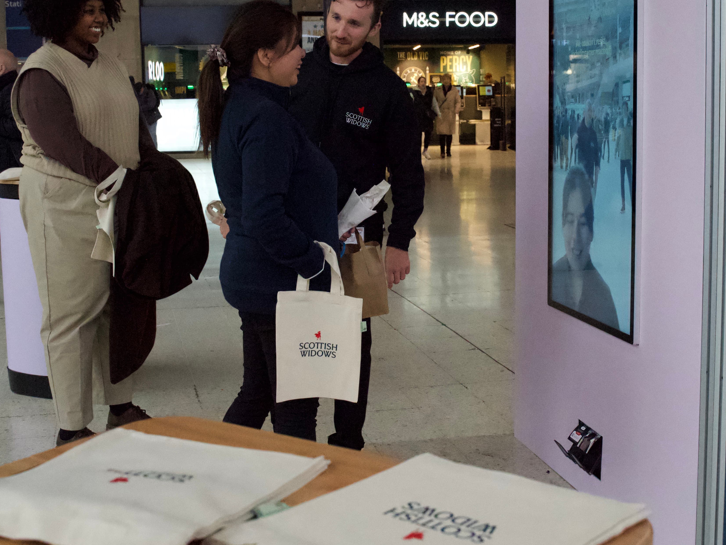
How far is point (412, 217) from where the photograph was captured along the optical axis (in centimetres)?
300

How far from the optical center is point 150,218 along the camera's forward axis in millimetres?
3111

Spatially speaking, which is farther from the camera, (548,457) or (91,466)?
(548,457)

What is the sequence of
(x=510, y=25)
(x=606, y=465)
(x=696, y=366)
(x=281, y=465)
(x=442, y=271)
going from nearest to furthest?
(x=281, y=465) → (x=696, y=366) → (x=606, y=465) → (x=442, y=271) → (x=510, y=25)

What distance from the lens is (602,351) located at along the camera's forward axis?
110 inches

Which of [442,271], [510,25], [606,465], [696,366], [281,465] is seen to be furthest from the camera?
[510,25]

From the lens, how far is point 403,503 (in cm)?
115

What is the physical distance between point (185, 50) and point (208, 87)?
61.7ft

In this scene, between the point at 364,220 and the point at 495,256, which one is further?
the point at 495,256

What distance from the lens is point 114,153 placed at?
10.6 feet

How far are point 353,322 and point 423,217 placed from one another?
7.81 m

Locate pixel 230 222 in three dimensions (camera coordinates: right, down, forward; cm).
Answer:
(-35, -13, 255)

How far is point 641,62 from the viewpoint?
2.46m

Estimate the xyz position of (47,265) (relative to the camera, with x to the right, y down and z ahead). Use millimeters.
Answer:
(-1036, -25, 3190)

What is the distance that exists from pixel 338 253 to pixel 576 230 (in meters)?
0.74

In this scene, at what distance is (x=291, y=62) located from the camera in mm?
2463

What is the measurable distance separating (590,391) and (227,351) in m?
2.44

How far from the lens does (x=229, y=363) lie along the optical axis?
4.67 meters

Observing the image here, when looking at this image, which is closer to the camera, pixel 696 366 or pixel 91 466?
pixel 91 466

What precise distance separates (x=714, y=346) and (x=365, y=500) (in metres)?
1.45

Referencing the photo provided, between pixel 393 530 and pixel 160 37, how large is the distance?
19.8m

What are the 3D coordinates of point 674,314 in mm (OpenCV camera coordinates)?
(800, 107, 2429)

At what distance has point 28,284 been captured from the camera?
4100 mm
